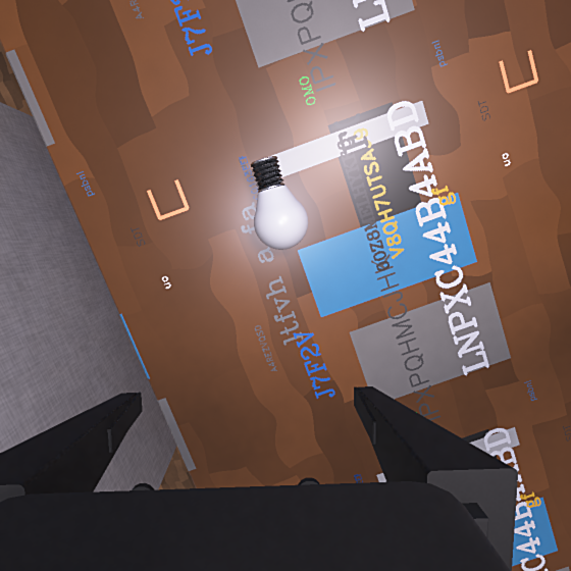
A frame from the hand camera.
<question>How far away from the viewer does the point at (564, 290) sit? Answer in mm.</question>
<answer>The point at (564, 290) sits about 409 mm away.</answer>
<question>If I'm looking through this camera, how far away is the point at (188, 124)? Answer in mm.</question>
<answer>It's 372 mm away.</answer>
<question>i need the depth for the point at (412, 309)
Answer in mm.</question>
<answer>Approximately 406 mm.</answer>
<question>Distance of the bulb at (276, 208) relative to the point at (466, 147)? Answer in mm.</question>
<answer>Best guess: 196 mm.</answer>
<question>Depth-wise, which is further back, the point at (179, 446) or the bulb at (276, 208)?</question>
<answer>The point at (179, 446) is deeper.</answer>
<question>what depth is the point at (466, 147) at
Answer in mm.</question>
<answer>I'd estimate 384 mm.</answer>
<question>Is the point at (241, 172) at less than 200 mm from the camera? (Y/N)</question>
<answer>N</answer>
